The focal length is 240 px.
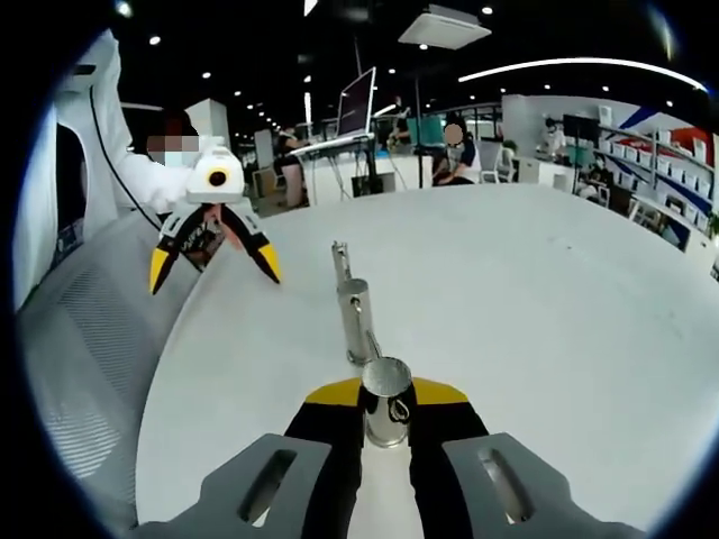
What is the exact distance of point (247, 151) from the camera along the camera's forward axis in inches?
161.59

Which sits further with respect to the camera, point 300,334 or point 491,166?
point 491,166

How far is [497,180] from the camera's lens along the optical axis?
2188 millimetres

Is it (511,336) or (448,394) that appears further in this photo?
(511,336)

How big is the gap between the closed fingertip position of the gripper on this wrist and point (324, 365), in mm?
61

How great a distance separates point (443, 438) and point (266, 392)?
5.39 inches

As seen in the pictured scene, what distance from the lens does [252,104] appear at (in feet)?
11.618

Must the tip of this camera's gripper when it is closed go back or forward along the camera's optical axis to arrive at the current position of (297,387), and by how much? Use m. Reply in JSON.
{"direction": "forward", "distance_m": 0.025}

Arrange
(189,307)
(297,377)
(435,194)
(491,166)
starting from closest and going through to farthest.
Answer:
(297,377) < (189,307) < (435,194) < (491,166)

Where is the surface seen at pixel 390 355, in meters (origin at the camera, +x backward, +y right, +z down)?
(-0.173, 0.012, 0.061)

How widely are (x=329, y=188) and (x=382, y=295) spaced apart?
75.56 inches

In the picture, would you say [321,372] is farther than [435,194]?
No

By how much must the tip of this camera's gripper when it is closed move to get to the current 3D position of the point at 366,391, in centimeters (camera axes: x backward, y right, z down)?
(3.7, -0.7, -1.4)

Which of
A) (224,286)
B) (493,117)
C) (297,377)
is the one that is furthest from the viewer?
(493,117)

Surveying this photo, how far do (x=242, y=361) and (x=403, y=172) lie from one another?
7.067ft

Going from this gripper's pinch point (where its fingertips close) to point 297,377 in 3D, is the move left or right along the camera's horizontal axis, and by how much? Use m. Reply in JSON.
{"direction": "left", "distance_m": 0.061}

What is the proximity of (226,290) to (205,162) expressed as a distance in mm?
169

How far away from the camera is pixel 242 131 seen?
3.854 m

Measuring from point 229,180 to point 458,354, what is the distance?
0.296 meters

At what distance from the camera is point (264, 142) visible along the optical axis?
4085mm

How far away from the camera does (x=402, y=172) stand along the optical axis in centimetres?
203.6

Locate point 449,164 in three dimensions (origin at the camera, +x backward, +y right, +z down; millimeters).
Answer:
(-2188, 780, -1135)

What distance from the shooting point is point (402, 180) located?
2075 mm

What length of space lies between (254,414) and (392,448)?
0.096 meters

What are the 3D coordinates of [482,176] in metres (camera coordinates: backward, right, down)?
(-2.145, 1.122, -1.013)

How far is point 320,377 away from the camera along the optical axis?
0.520ft

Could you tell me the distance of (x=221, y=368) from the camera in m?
0.163
